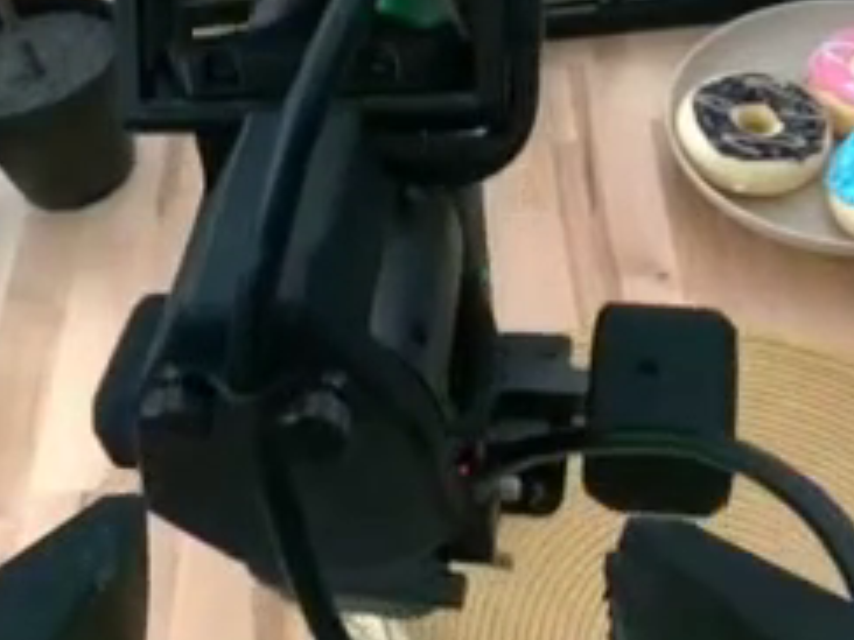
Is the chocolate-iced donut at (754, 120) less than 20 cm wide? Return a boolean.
True
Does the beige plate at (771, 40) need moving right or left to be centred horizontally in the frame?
Left.
